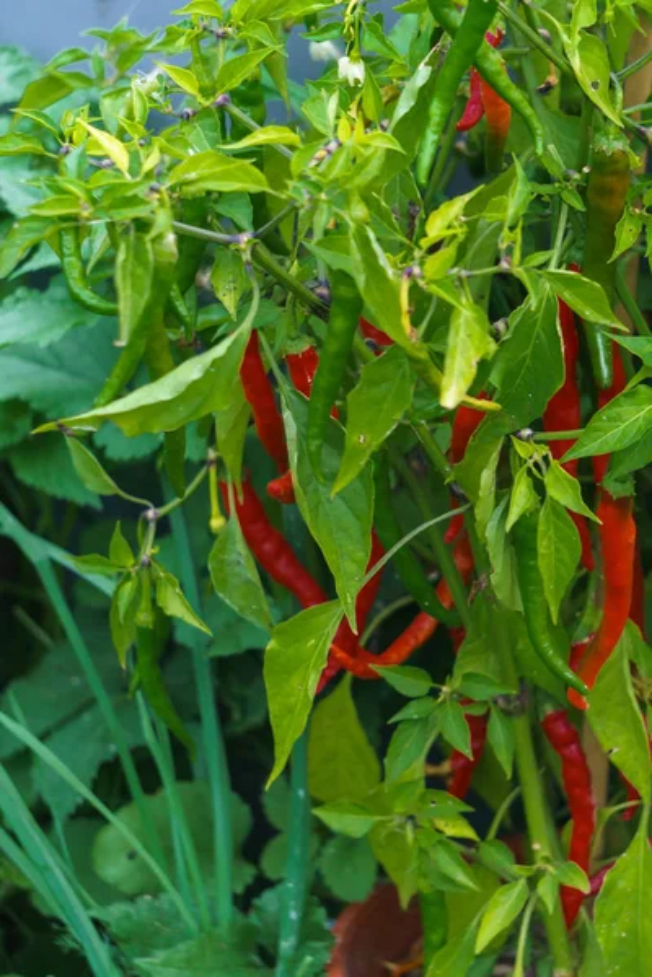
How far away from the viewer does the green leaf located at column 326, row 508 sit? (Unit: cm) 61.7 cm, roughly.
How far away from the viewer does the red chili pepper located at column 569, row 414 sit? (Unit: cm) 70.3 cm, roughly.
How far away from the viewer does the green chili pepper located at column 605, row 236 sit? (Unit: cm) 64.4 cm, roughly.
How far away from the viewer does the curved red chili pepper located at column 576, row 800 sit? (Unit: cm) 77.2 cm, roughly.
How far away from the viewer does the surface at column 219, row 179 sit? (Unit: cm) 54.2 cm, roughly.
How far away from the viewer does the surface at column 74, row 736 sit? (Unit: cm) 101.4 cm, roughly.
